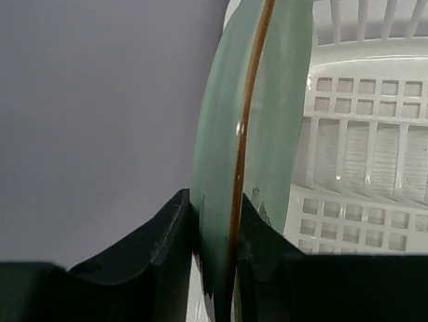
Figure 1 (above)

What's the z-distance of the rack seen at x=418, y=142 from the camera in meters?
0.321

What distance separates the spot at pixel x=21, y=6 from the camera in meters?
0.202

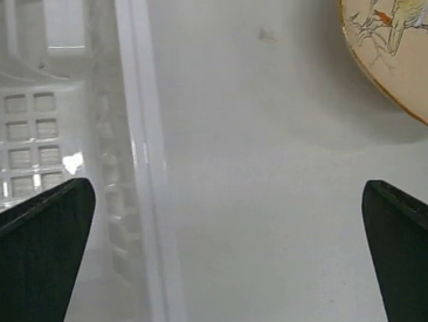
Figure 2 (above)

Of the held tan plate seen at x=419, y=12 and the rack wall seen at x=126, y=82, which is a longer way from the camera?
held tan plate

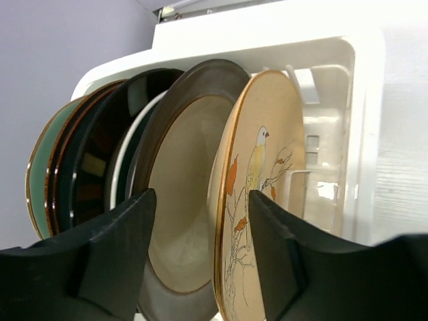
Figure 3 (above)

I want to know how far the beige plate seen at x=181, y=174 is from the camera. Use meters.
0.172

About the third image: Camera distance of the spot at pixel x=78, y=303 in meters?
0.066

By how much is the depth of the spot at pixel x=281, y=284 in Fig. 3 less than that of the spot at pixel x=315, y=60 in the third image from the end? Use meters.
0.273

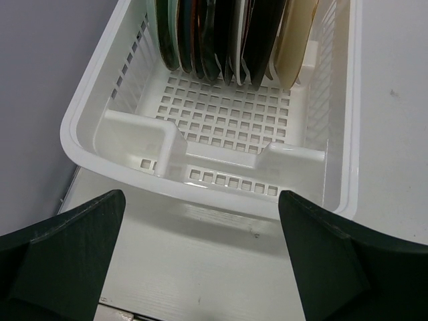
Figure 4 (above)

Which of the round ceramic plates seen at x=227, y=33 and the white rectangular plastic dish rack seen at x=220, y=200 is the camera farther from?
round ceramic plates

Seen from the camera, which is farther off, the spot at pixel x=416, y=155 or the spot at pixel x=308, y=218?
spot at pixel x=416, y=155

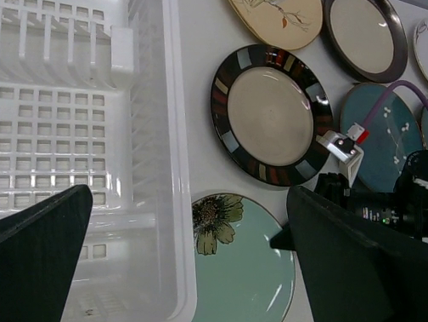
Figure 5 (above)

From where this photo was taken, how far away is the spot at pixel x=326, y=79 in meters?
0.595

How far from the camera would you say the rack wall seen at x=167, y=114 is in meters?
0.293

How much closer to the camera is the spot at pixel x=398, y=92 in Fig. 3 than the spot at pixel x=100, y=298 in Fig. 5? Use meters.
0.086

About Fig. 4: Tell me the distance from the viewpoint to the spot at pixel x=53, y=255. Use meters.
0.083

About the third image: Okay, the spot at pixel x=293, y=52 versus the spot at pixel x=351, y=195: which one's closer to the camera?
spot at pixel x=351, y=195

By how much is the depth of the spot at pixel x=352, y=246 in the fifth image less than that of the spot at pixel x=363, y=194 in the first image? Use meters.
0.245

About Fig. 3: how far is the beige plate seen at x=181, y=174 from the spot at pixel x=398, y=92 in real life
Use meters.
0.259

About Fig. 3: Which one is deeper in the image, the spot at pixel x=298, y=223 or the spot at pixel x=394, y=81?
spot at pixel x=394, y=81

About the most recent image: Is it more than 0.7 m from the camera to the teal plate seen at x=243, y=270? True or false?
False.

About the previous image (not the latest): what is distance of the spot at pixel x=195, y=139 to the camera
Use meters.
0.415

